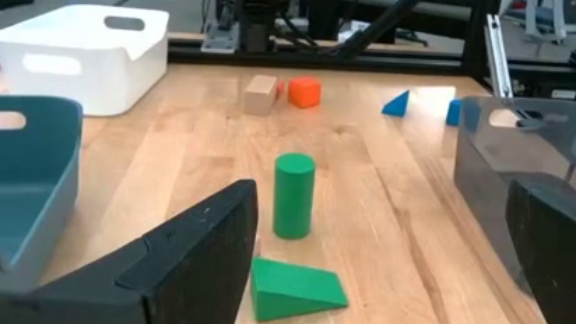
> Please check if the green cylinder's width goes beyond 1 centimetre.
yep
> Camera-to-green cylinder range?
around 32.7 centimetres
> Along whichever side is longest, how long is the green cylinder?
around 6.5 centimetres
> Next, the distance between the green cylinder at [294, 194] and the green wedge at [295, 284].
around 6.6 centimetres
